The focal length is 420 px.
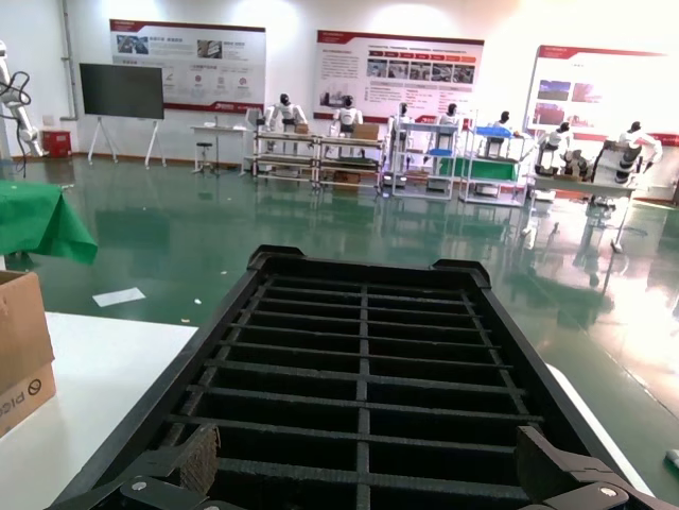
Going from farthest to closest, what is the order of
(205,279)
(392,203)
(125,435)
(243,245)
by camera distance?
1. (392,203)
2. (243,245)
3. (205,279)
4. (125,435)

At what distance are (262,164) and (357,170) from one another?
5.074ft

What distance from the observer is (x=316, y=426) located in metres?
0.334

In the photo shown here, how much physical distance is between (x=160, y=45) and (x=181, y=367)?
7.404 meters

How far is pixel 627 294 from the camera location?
314.2 centimetres

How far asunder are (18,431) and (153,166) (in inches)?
298.59

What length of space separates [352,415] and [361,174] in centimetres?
593.7

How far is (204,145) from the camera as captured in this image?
6.576m

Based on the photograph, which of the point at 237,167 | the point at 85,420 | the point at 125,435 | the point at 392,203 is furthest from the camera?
the point at 237,167

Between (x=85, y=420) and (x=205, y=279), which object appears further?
(x=205, y=279)

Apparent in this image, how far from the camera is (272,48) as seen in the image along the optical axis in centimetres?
624.5

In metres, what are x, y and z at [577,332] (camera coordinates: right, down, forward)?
(1.435, 0.452, 2.509)

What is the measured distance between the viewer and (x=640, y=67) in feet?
18.022

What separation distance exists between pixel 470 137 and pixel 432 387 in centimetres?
595.2

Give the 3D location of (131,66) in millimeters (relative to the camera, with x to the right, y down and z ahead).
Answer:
(-3159, -2864, 6170)

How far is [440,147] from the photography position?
229.00 inches

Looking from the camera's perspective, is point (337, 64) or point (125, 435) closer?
point (125, 435)

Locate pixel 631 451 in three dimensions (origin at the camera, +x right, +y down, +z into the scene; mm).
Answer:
(1116, 743, 1581)

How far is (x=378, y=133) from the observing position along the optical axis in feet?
19.212

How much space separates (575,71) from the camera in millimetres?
5623

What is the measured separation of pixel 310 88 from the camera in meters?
6.345

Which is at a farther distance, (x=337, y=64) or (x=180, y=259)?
(x=337, y=64)

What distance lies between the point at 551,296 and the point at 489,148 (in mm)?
3295
